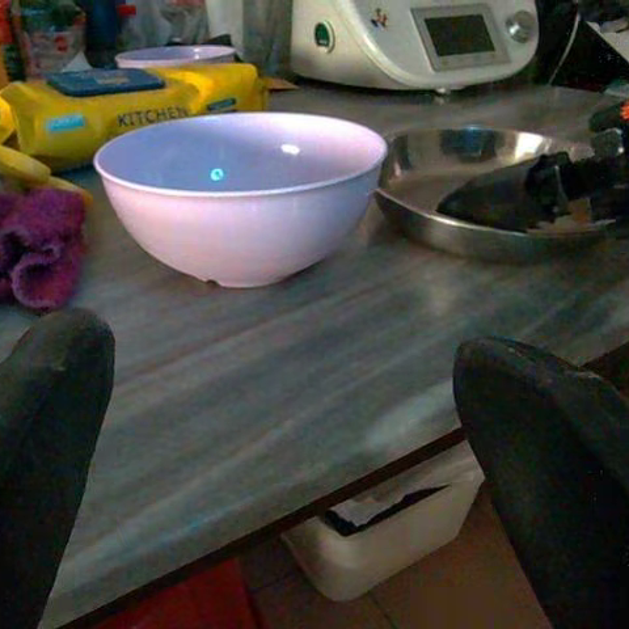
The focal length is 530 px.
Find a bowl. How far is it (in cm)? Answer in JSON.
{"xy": [240, 182], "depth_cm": 30.8}
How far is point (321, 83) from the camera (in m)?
0.679
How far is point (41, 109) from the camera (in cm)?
36.2
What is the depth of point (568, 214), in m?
0.244
